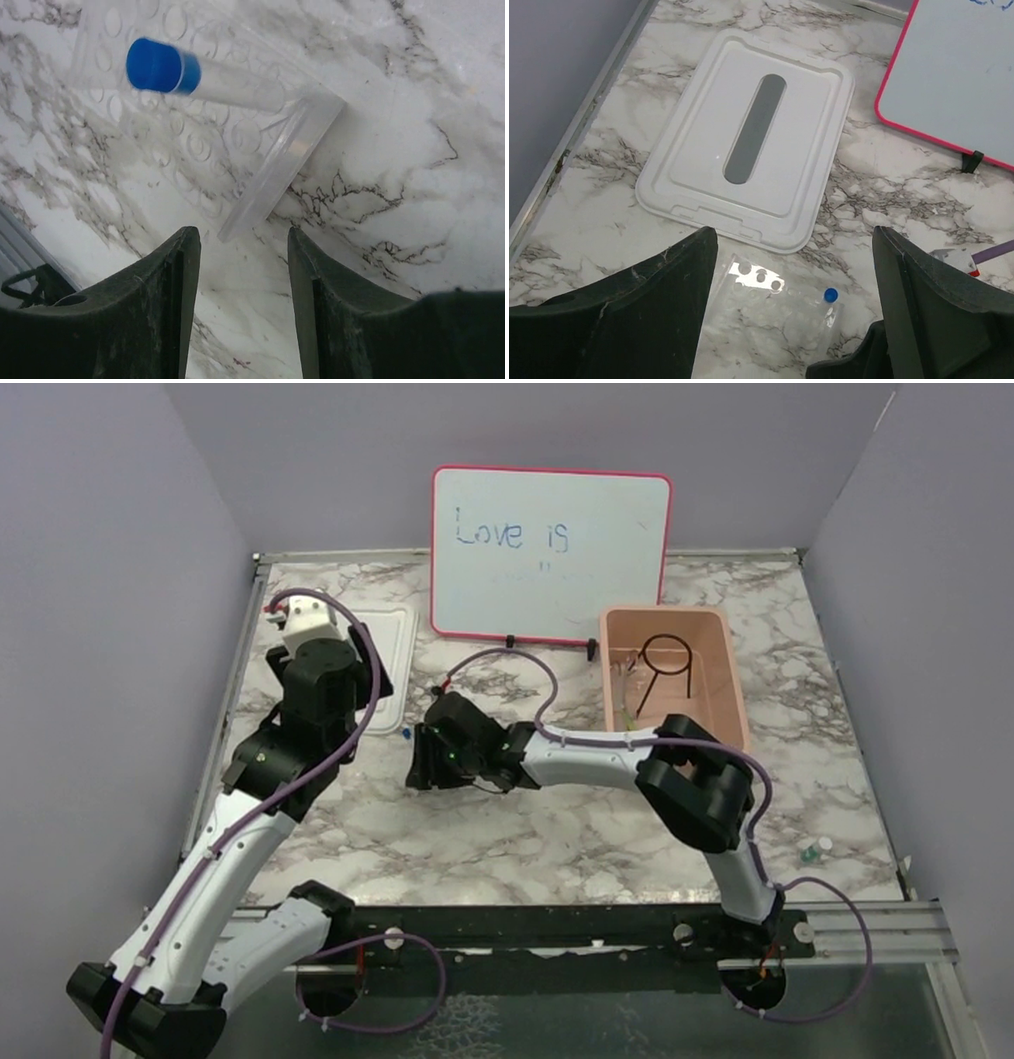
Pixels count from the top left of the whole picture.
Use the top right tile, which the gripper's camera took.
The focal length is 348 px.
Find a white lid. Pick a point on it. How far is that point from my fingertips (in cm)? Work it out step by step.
Where the fingertips would meet: pixel (796, 234), depth ≈ 14.9 cm
White lid: pixel (747, 150), depth ≈ 43.7 cm
Ahead = object depth - fingertip depth = 43.7 - 14.9 = 28.8 cm
Right of the fingertips ≈ -7.6 cm
Down from the fingertips ≈ -6.9 cm
Straight-line distance = √(ahead² + right² + down²) = √(28.8² + (-7.6)² + (-6.9)²) = 30.6 cm
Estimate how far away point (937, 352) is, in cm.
7.8
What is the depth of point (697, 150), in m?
0.429
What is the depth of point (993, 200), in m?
0.480
